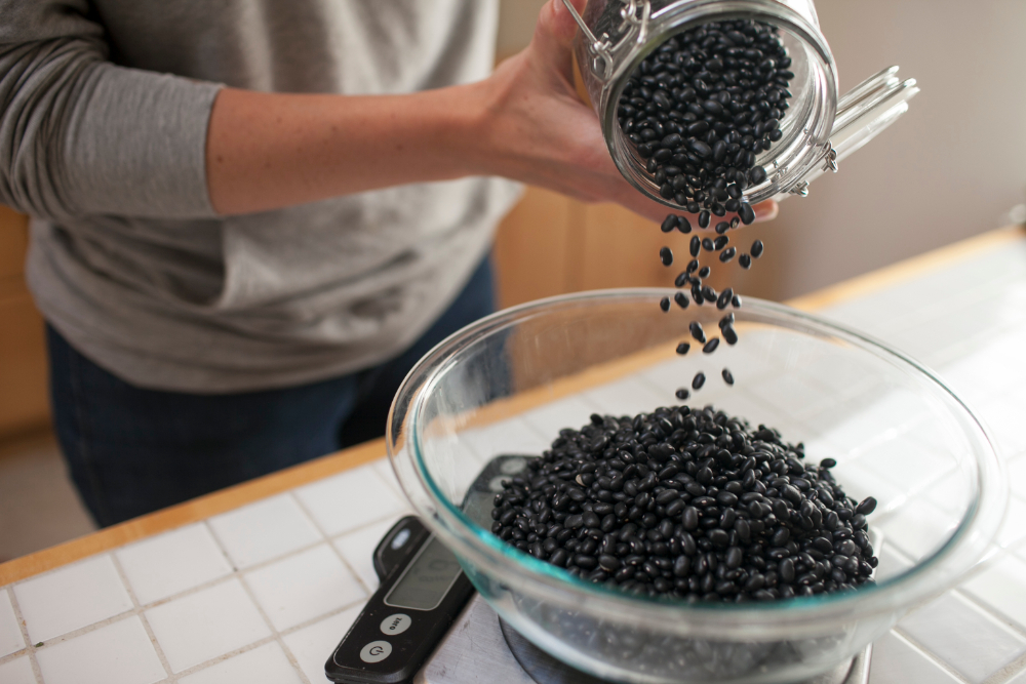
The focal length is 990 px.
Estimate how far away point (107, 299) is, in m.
0.669
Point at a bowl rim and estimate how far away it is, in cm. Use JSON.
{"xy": [669, 611], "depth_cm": 36.3}
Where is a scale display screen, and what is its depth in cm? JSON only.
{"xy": [426, 578], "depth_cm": 49.1}
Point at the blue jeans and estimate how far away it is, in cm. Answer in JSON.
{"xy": [219, 429], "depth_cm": 71.7}
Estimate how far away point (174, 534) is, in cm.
55.3
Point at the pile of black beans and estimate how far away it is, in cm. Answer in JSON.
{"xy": [688, 511], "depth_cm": 43.9}
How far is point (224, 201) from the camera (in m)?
0.572
